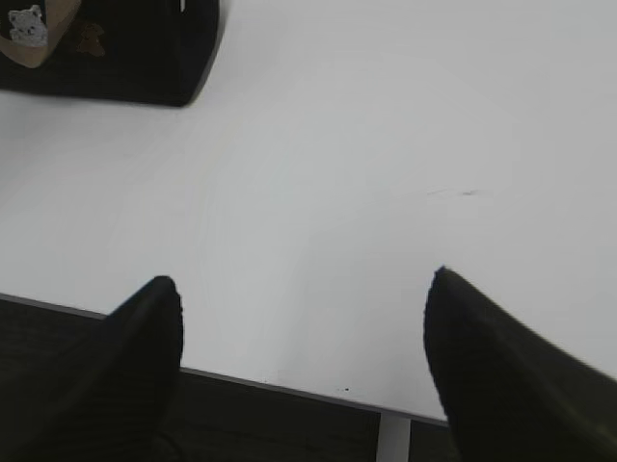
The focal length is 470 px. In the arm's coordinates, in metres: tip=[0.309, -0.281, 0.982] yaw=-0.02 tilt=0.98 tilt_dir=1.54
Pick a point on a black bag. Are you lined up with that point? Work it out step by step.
Black bag: pixel (126, 53)
Spot straight below the gripper: (298, 428)
Error right in the picture ≈ -0.147 m
Error up in the picture ≈ 0.298 m
Picture right, in the arm's axes = (cos(yaw), sin(yaw)) = (cos(-0.02), sin(-0.02)) = (1.000, -0.020)
Picture up, in the arm's axes = (-sin(yaw), cos(yaw)) = (0.020, 1.000)
Move = error right × picture right + error up × picture up = -0.147 × (1.000, -0.020) + 0.298 × (0.020, 1.000) = (-0.141, 0.301) m
New position = tip + move = (0.309, -0.281) + (-0.141, 0.301) = (0.168, 0.020) m
Distance to move = √((-0.141)² + 0.301²) = 0.332 m
Lined up (within 0.02 m)? 0.332 ≥ 0.02, so no
